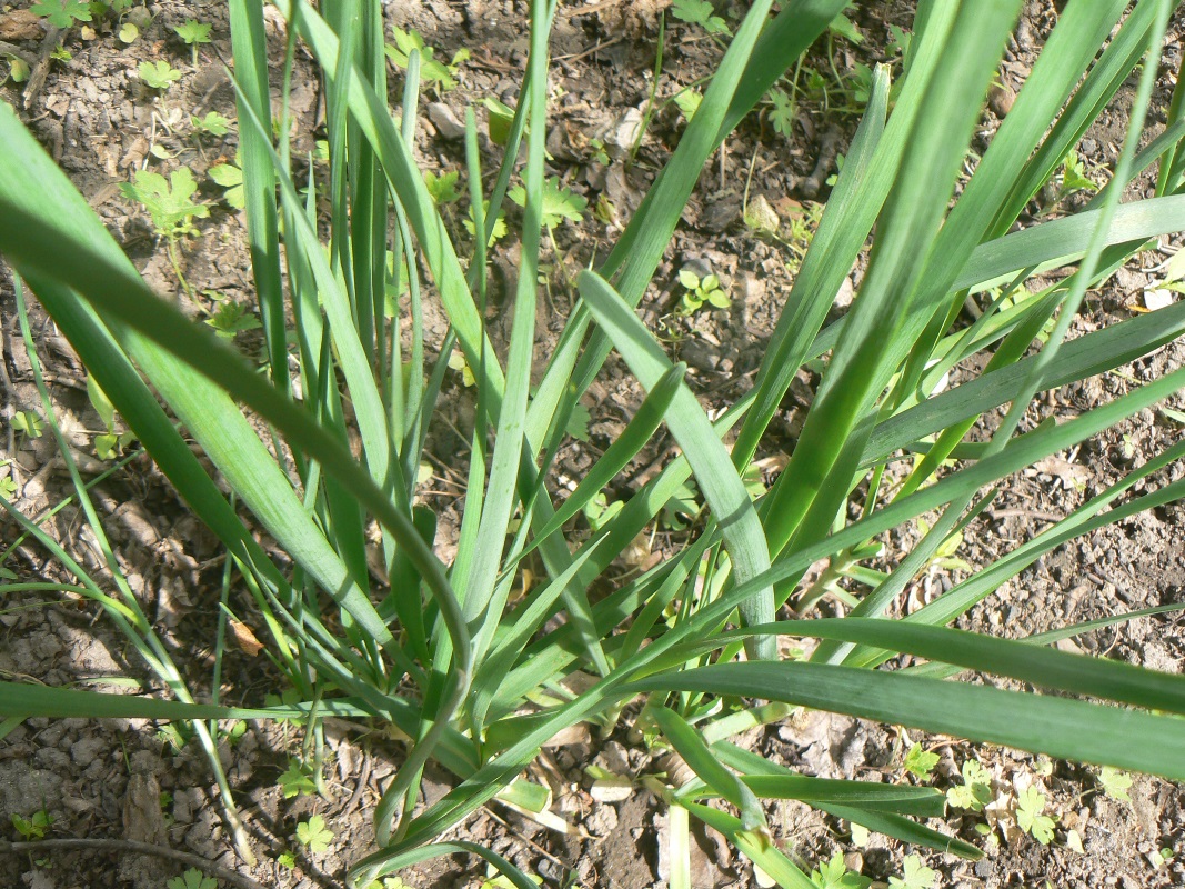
Operator: Please tell me the depth of the small green sprout at (167,200) as seen from the camera. I need it in cm. Number only.
Robot: 33.2
Operator: How far does pixel (130,508) lie from the point of view of this shot, in cm? Number only.
Robot: 31.6
Operator: Let me know the depth of pixel (900,246). I need it in cm. Number only.
Robot: 16.6
Operator: Tell me the distance between pixel (187,99) and the small green sprout at (167,200). I need it in cm. Number only.
Robot: 6.6
Operator: How long would a straight line from pixel (191,583) to pixel (130,508) be, in cm? Number only.
Robot: 3.2
Operator: Between pixel (187,99) and pixel (191,583), what's closest to the camera?
Robot: pixel (191,583)
